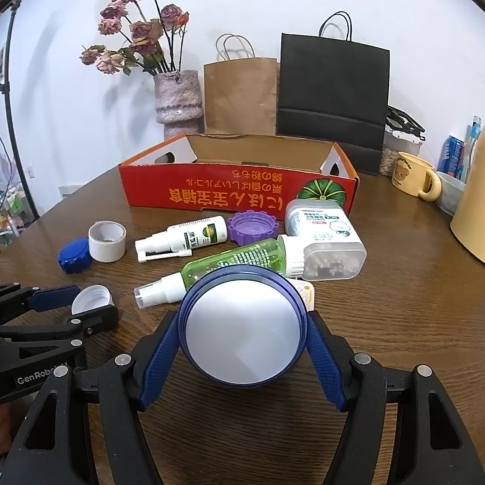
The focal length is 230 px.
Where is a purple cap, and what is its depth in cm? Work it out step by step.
Position in the image: (251, 226)
Opposite edges: (229, 232), (276, 220)
Apparent span = sqrt((276 - 229)^2 + (232 - 220)^2) = 49 px
Physical span ≈ 5.4 cm
Distance = focal length * physical span / apparent span = 230 * 5.4 / 49 = 25.3 cm
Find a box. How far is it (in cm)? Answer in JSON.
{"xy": [189, 172], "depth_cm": 26.9}
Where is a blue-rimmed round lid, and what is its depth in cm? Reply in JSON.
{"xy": [243, 317], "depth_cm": 11.8}
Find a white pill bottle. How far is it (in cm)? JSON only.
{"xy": [334, 251], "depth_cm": 18.1}
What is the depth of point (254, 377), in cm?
10.2
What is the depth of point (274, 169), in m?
0.241
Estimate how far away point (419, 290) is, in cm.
18.8
